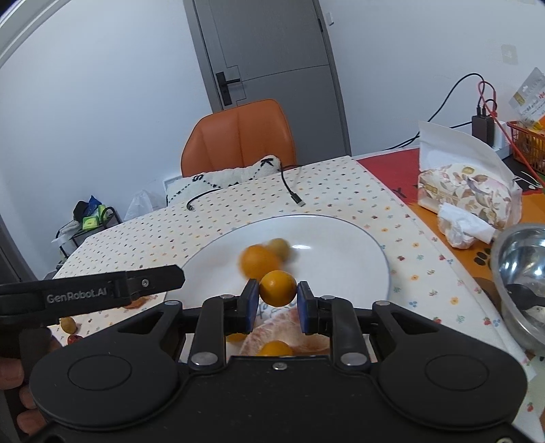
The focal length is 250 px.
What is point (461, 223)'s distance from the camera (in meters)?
0.218

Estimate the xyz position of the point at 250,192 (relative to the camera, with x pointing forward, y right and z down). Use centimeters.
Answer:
(49.7, -5.8, -6.3)

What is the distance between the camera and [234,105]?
1.530 meters

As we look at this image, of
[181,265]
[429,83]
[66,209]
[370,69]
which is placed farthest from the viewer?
[66,209]

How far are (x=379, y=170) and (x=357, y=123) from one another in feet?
4.012

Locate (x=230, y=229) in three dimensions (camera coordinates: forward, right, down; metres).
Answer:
(0.386, -0.076, 0.008)

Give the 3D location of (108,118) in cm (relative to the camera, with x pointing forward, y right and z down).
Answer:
(139.2, -122.6, -76.1)

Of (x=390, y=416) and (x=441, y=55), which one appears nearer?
(x=390, y=416)

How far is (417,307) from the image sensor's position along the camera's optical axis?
18.9 centimetres

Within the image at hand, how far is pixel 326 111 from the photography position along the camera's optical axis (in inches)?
64.24

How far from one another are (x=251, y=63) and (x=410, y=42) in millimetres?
1049

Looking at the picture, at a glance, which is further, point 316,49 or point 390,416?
point 316,49

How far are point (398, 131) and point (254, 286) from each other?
1210mm

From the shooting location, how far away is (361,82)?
4.037 feet

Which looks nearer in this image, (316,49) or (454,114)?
(454,114)

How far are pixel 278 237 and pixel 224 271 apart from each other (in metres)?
0.072

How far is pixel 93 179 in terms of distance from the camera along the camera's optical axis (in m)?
1.564

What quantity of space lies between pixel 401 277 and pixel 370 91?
1.292 m

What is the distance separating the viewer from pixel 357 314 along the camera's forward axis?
0.295ft

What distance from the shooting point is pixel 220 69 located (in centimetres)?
139.4

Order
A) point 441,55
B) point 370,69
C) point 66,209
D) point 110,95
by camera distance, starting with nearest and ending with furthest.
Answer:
point 441,55, point 370,69, point 110,95, point 66,209

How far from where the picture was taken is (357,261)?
22.7 centimetres

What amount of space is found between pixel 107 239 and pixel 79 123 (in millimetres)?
1600
